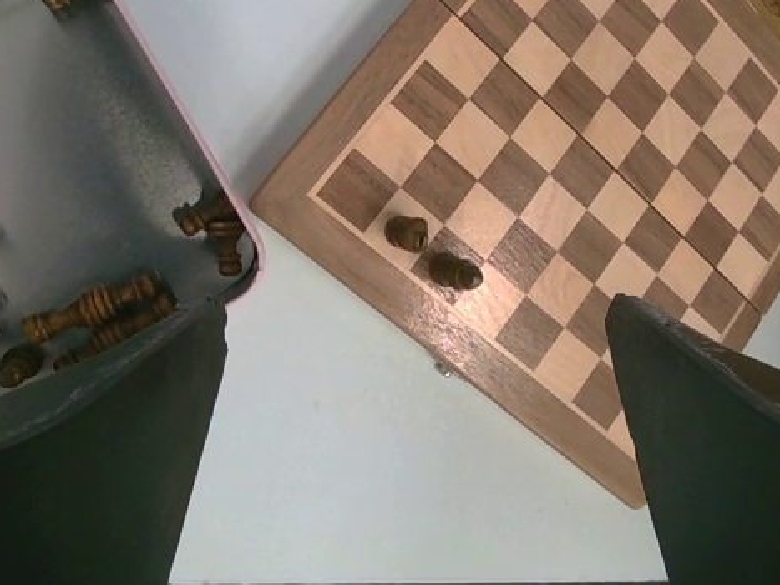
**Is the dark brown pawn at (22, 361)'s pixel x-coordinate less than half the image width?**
Yes

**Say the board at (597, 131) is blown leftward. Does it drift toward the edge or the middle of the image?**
The middle

